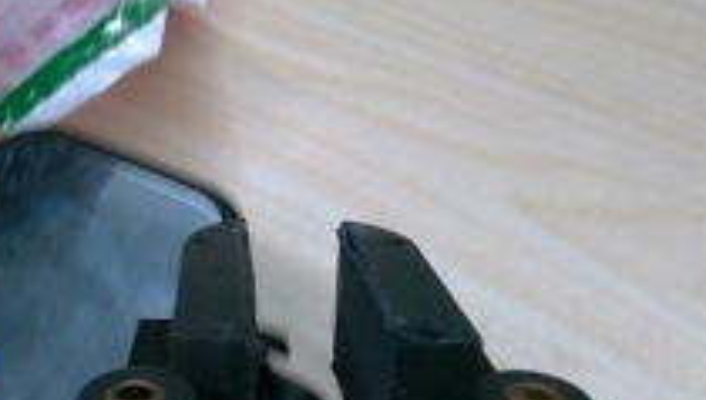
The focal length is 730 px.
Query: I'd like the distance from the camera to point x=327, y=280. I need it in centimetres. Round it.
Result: The depth is 24 cm.
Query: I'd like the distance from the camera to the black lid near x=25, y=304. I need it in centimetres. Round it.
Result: The depth is 14 cm.
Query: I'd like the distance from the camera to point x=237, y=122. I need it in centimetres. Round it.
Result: The depth is 28 cm.
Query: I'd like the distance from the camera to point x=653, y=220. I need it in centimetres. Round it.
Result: The depth is 25 cm.
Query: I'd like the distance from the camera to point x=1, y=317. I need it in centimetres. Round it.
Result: The depth is 14 cm.
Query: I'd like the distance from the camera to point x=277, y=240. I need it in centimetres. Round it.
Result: The depth is 25 cm.
